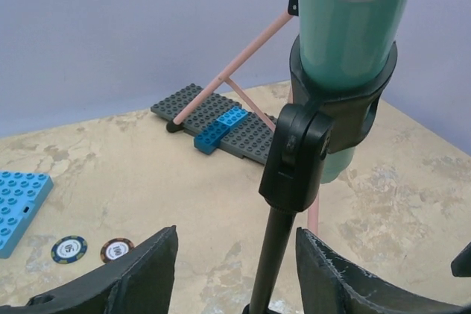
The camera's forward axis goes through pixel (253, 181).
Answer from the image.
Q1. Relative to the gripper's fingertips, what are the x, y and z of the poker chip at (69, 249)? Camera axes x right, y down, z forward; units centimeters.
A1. (-21.8, 5.9, 24.4)

